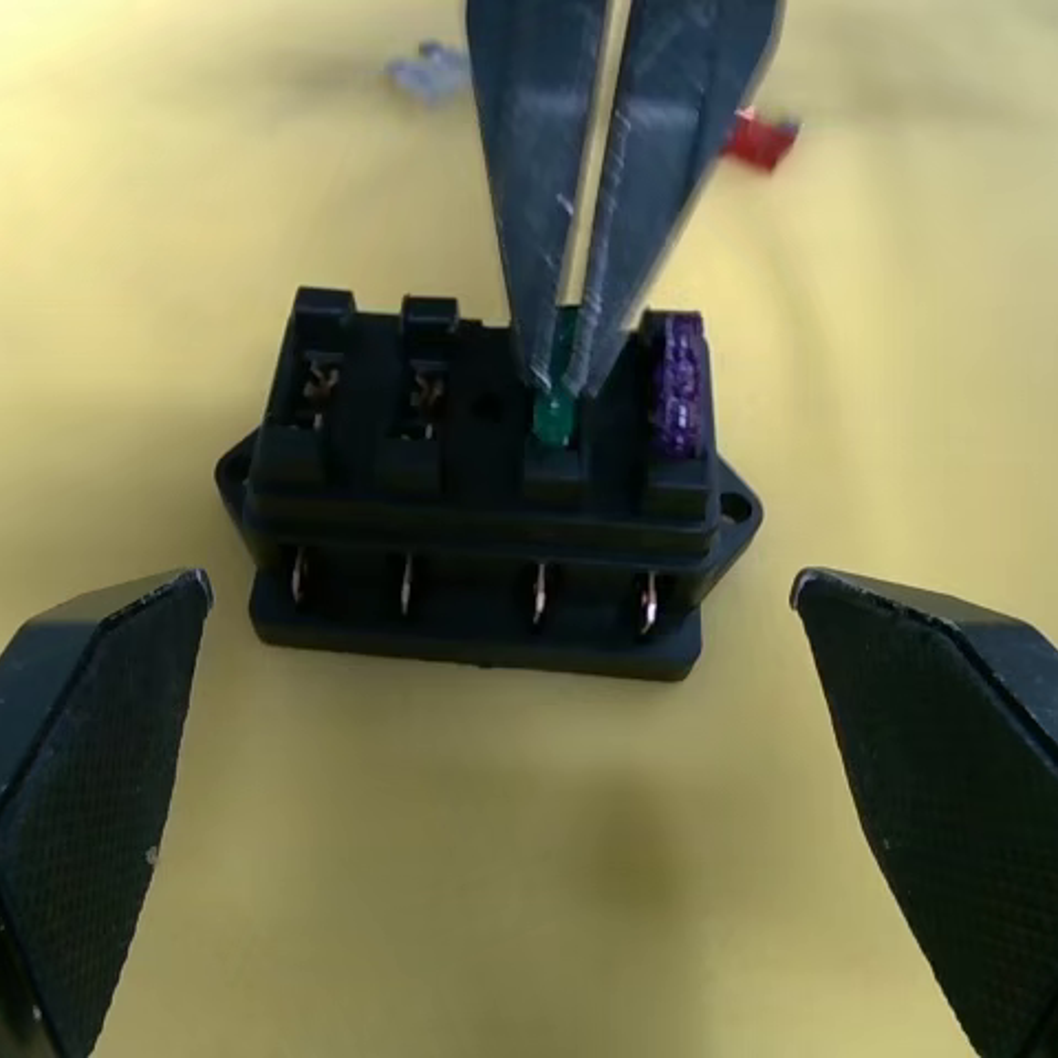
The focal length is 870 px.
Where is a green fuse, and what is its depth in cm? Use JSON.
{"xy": [554, 413], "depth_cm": 10.2}
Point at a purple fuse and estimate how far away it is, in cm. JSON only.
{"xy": [675, 417], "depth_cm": 10.3}
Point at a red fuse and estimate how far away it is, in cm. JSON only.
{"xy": [759, 142], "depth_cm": 17.4}
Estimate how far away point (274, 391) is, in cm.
11.6
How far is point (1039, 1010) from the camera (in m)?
0.06
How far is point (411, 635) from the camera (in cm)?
11.9
